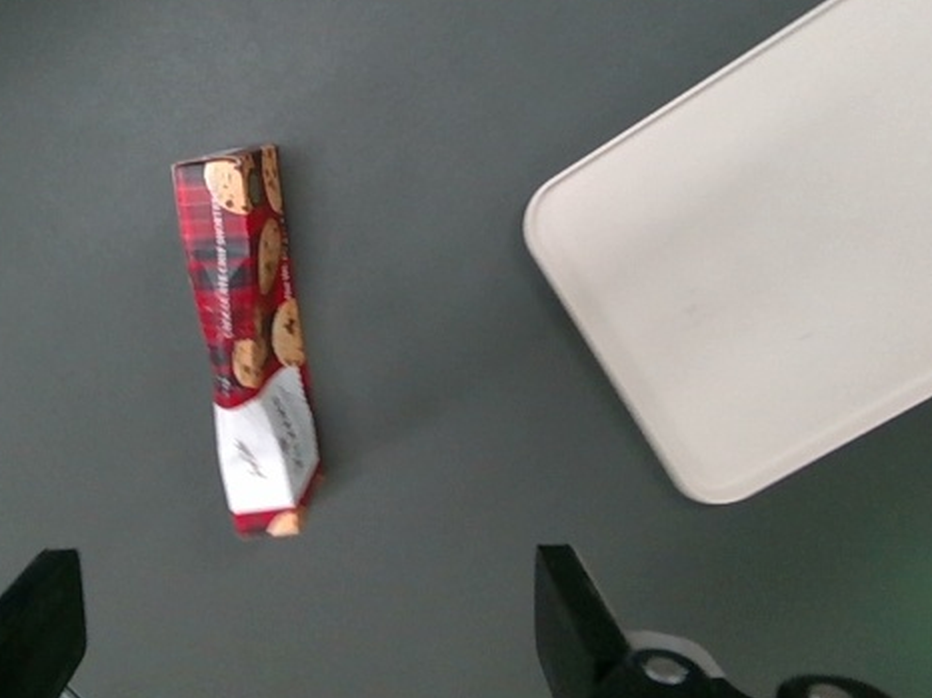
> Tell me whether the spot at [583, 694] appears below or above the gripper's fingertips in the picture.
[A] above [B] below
[B] below
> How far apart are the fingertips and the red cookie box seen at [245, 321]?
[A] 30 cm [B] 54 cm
[A] 30 cm
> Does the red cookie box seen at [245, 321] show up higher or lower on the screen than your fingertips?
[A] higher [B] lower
[A] higher
